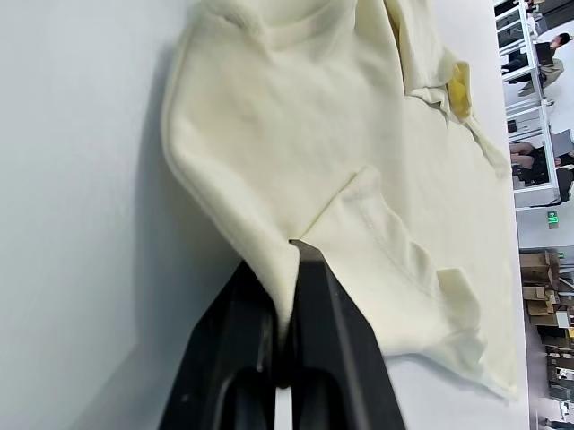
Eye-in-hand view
What distance separates pixel (253, 57) from the camera?
[A] 16.9 centimeters
[B] 8.9 centimeters
B
Distance, pixel (329, 65) to pixel (498, 166)?
[A] 10.5 centimeters
[B] 20.4 centimeters
[C] 39.6 centimeters
[D] 76.9 centimeters
C
What's the depth of pixel (125, 258) in this frame?
[A] 12.5 centimeters
[B] 22.7 centimeters
[C] 6.9 centimeters
[D] 3.8 centimeters
C
Depth to pixel (406, 142), please.
[A] 10.9 centimeters
[B] 48.8 centimeters
[C] 29.6 centimeters
[D] 17.9 centimeters
D
Find the distance between pixel (498, 166) and the camera.
[A] 39.8 centimeters
[B] 25.1 centimeters
A
What's the distance between pixel (406, 142) and pixel (144, 252)?
[A] 4.3 centimeters
[B] 34.1 centimeters
[C] 8.6 centimeters
[D] 17.1 centimeters
D
Would pixel (408, 218) be farther from the viewpoint than pixel (329, 65)?
[A] No
[B] Yes
B
What's the straight distance from pixel (253, 57) over to pixel (408, 218)?
[A] 39.4 centimeters
[B] 69.8 centimeters
[C] 22.2 centimeters
[D] 12.5 centimeters
D
